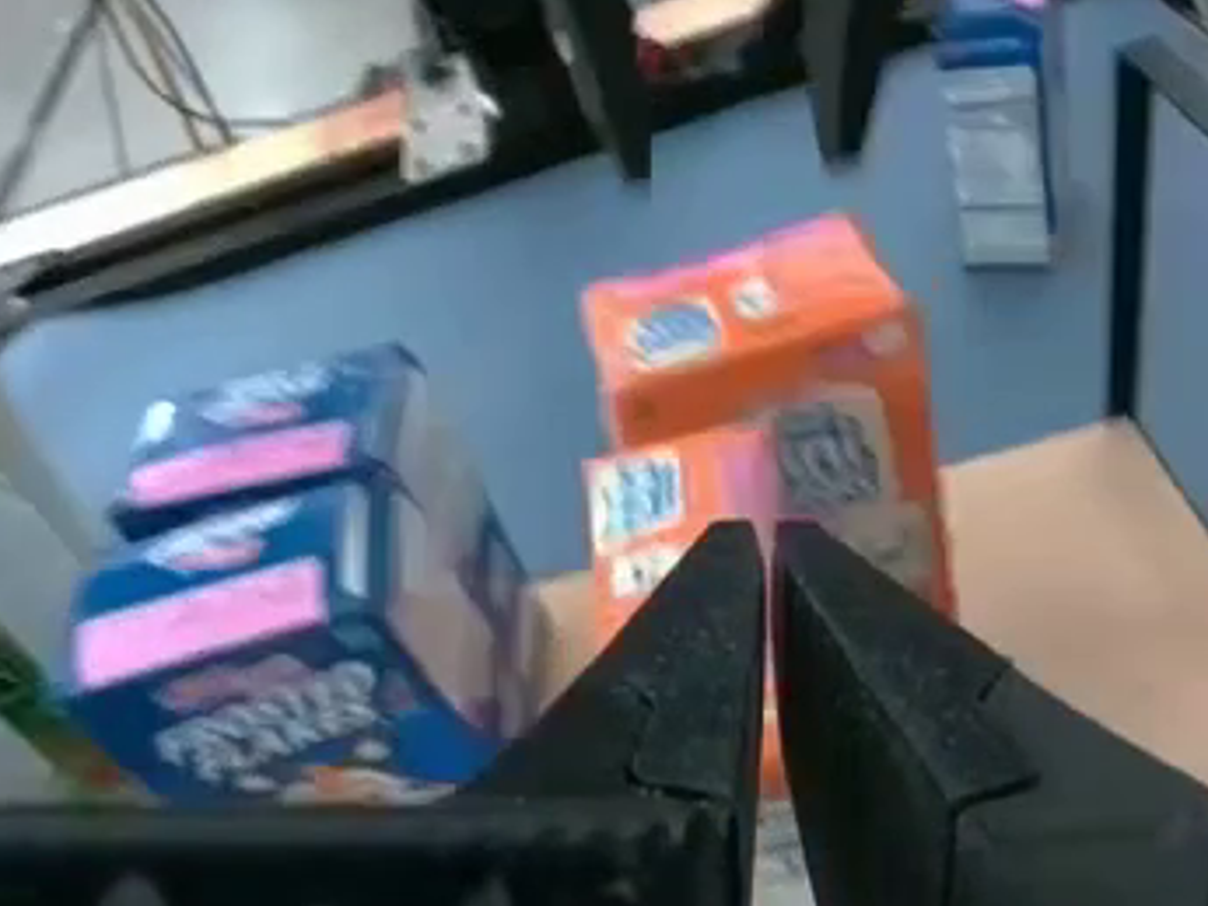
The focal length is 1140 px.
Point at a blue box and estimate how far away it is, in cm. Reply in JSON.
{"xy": [288, 673], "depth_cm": 23.3}
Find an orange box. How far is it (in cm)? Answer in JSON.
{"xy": [695, 480], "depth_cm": 21.9}
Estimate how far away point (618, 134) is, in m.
0.170
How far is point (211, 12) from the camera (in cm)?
354.8
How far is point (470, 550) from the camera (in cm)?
30.0
